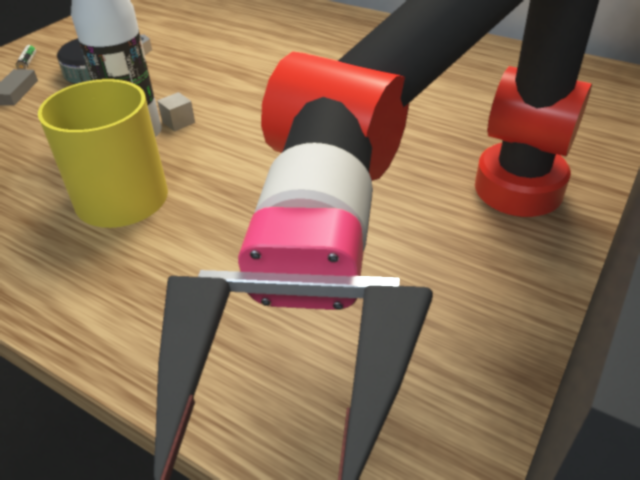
Q: Can you measure the mug seen at column 108, row 156 to the block seen at column 176, row 111? (Unit: centimeters) Leave out the unit.
A: 17.6
Q: Distance from the battery seen at column 26, row 57 to the spot at pixel column 490, row 246? (Unit: centimeters) Leave out the unit.
A: 66.4
Q: How far does the camera sit from the battery seen at column 26, row 57? (Unit: centimeters) Leave out the unit.
A: 80.1
